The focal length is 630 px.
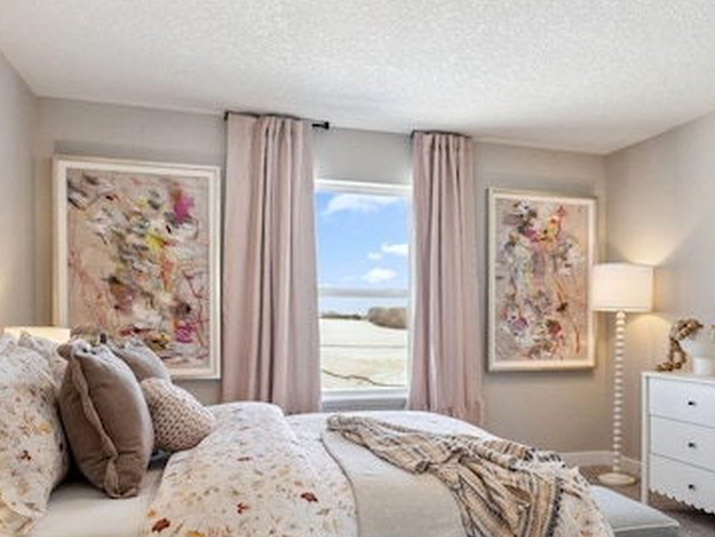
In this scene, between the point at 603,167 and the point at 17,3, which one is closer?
the point at 17,3

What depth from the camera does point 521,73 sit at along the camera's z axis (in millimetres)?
3383

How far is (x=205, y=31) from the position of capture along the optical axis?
10.1ft

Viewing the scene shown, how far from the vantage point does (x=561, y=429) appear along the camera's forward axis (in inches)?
182

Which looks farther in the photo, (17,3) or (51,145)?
(51,145)

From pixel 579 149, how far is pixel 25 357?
4121mm

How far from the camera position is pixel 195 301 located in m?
4.11

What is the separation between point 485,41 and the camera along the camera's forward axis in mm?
3026

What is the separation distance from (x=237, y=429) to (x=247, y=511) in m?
0.71

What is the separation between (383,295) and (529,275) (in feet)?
3.69

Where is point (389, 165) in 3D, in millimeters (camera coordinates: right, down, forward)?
(244, -731, 4525)

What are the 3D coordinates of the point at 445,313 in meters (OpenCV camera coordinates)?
(0.64, 0.33, 4.42)

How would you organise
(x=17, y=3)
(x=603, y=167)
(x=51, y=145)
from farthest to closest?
(x=603, y=167) → (x=51, y=145) → (x=17, y=3)

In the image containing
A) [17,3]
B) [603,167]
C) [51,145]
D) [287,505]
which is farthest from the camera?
[603,167]

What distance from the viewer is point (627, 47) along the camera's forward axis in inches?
118

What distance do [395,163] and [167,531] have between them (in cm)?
340

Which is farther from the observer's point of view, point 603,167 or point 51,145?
point 603,167

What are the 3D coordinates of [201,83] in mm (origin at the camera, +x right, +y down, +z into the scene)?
(-869, -1043, 3732)

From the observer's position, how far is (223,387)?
4076 millimetres

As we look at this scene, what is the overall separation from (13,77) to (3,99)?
0.25 m

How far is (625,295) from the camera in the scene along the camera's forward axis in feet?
13.6

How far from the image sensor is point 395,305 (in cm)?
458

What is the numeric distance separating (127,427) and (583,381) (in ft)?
12.4
